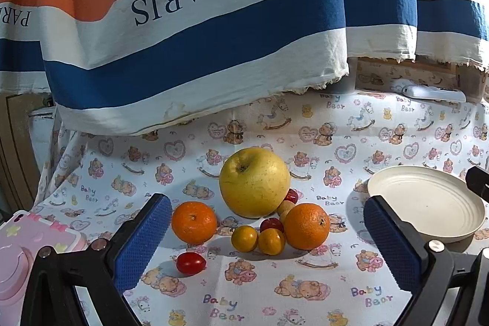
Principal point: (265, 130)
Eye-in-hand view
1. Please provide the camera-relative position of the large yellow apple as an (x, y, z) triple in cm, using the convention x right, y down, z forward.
(-1.3, 5.2, 24.2)
